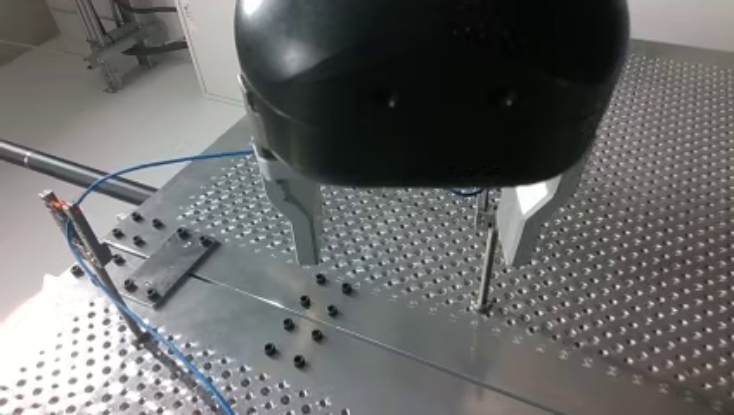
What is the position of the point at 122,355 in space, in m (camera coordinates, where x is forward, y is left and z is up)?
(0.478, 0.227, -0.119)

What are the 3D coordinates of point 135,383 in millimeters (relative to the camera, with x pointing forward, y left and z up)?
(457, 205, -138)

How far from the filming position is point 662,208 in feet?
1.92

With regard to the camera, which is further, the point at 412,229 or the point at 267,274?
the point at 412,229

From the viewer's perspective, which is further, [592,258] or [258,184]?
[258,184]

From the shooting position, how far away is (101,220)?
65.96 inches

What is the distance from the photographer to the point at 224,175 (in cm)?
66.5

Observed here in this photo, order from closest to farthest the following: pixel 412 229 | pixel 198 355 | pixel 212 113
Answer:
pixel 198 355
pixel 412 229
pixel 212 113

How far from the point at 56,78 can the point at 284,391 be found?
245.4cm

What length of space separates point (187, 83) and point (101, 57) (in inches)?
13.29

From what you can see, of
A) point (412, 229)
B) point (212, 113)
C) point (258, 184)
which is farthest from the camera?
point (212, 113)

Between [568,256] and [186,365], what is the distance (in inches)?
15.08

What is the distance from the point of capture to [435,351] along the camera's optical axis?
46.6cm

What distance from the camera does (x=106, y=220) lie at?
5.493 ft

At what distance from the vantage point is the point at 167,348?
480 mm

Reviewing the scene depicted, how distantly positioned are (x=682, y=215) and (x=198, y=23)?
1.80 metres

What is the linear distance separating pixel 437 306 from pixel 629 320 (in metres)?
0.17

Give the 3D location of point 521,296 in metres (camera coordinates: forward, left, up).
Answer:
(0.506, -0.143, -0.070)

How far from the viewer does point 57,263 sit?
5.148 feet

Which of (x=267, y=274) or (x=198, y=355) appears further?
(x=267, y=274)

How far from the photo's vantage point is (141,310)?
0.51 m

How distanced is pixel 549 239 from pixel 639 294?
0.330 feet

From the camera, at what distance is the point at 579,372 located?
0.45 meters
